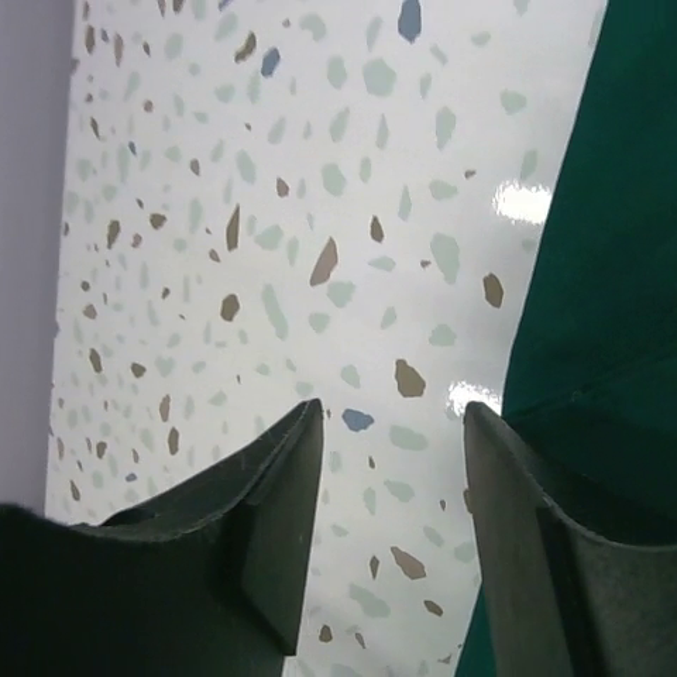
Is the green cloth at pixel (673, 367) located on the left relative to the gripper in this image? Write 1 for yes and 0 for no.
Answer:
0
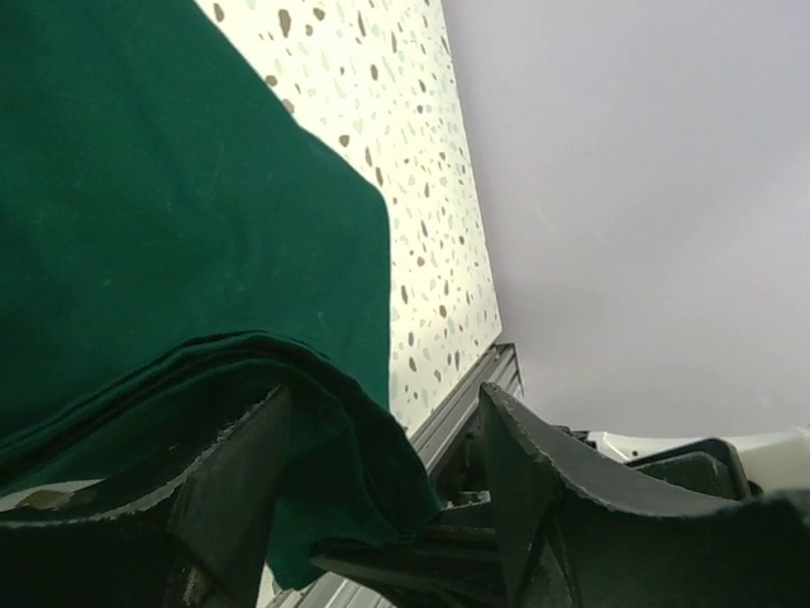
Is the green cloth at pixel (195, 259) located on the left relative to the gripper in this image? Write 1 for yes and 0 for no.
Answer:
1
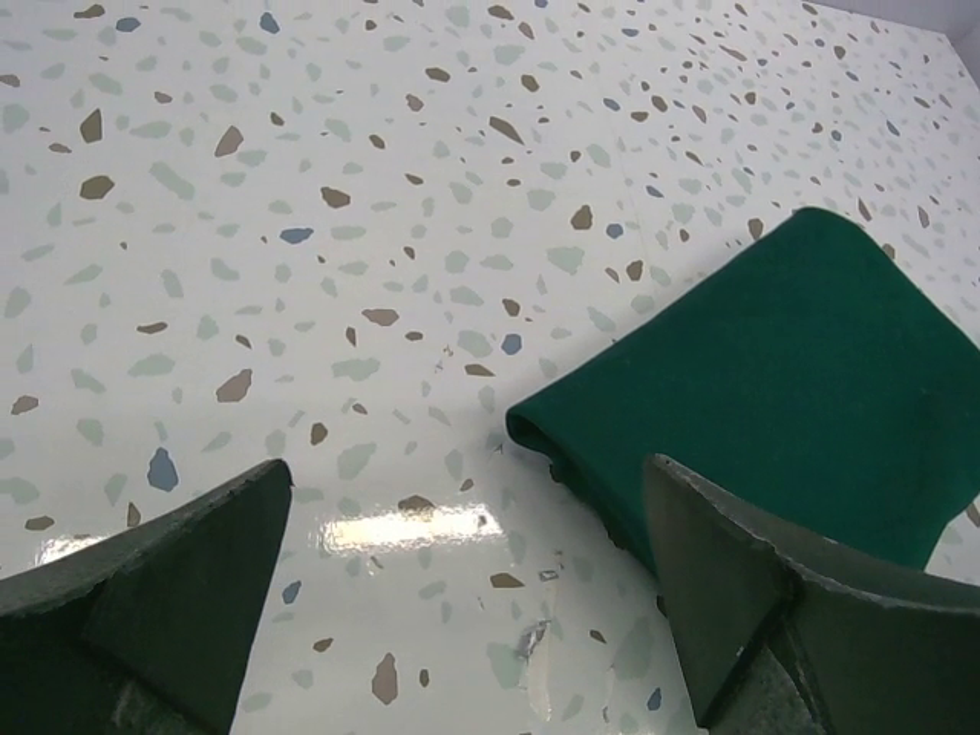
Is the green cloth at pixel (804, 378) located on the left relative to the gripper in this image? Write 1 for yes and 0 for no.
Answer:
0
